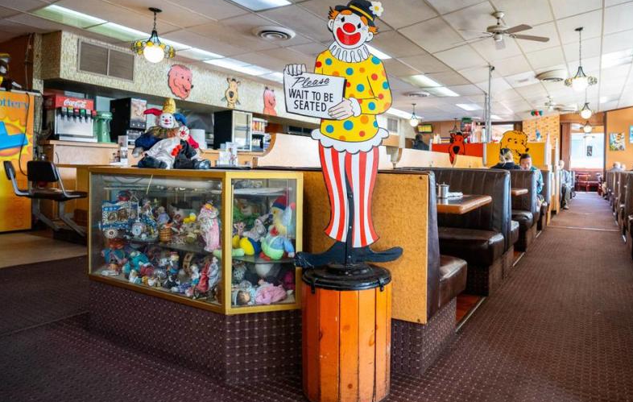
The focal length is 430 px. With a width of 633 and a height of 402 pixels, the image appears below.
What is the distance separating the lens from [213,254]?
2143mm

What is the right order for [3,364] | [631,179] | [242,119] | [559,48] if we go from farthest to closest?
[242,119]
[559,48]
[631,179]
[3,364]

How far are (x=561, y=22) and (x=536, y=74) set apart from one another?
11.1 ft

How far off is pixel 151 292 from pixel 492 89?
10042 mm

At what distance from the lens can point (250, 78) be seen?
29.9 feet

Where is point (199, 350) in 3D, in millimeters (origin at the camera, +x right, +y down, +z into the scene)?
(-563, 721, 2146)

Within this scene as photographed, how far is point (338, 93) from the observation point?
1.80 m

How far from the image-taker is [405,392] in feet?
6.33

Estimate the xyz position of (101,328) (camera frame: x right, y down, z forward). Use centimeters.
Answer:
(-124, 74, 260)

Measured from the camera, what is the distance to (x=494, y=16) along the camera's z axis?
5356mm

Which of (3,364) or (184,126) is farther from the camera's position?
(184,126)

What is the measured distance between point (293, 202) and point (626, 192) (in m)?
4.49

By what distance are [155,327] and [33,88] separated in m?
5.69

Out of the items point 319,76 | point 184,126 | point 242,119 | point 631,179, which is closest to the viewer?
point 319,76

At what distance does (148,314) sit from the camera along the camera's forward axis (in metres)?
2.35

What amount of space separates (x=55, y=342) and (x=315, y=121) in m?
9.00

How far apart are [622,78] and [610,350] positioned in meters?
9.84

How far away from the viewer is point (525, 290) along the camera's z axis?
3.46m

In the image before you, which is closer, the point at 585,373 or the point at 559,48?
the point at 585,373

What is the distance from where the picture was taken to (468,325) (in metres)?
2.72

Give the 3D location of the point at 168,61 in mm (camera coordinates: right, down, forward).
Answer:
(-2545, -2411, 7545)

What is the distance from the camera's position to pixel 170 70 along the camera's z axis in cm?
760

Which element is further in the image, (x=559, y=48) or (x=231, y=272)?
(x=559, y=48)
